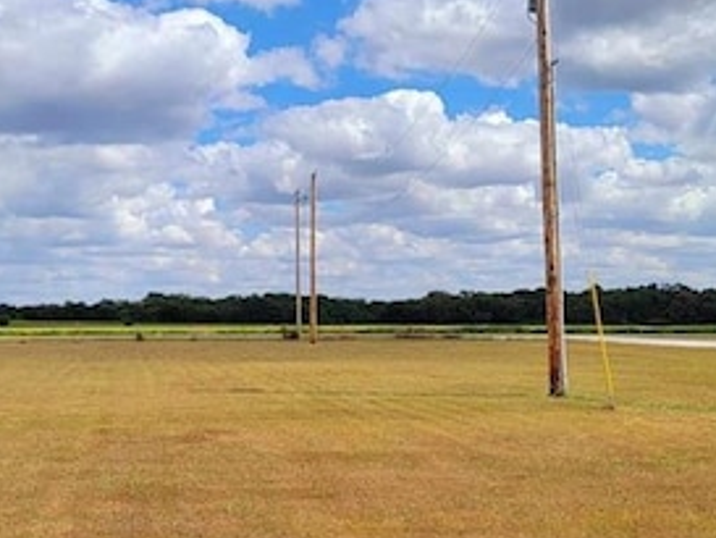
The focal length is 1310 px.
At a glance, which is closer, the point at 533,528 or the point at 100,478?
the point at 533,528

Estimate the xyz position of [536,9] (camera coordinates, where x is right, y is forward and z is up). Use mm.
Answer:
(4261, 31632, 6232)

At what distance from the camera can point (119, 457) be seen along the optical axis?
1720cm

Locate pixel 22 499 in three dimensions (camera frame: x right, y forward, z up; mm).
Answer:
(-3474, 13476, -2389)

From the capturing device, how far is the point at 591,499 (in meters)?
13.3

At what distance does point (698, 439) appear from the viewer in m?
19.2

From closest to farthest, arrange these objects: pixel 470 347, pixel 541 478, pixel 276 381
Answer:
pixel 541 478
pixel 276 381
pixel 470 347

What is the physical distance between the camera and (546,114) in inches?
1228

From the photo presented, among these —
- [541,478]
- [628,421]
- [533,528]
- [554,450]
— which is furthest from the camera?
[628,421]

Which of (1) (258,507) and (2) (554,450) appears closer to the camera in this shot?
(1) (258,507)

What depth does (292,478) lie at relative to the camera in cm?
1511

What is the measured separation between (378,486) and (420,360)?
39.0m

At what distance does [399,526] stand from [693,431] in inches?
390

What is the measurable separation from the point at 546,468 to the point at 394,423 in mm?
6647

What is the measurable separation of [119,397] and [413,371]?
49.3 feet

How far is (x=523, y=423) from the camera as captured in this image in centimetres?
2243

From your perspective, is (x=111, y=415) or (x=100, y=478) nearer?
(x=100, y=478)

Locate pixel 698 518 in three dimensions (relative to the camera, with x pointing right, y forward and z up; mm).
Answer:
(3056, 12168, -2238)

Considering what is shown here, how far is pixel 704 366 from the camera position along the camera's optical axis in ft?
152

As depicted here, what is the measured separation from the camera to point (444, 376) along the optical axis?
39.6 metres

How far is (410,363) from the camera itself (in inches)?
1982

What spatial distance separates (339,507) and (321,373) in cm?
2942

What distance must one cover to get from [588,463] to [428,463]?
194 cm
